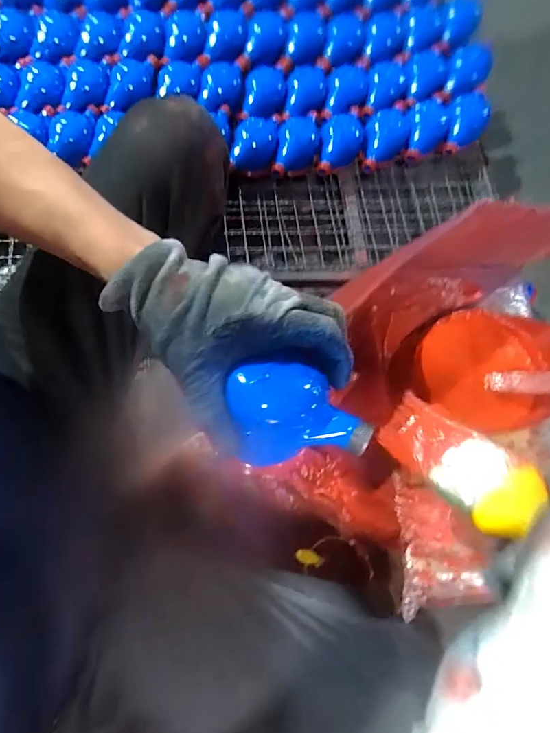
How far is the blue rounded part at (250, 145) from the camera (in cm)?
78.1
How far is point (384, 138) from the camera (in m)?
0.768
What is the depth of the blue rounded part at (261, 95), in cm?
81.6
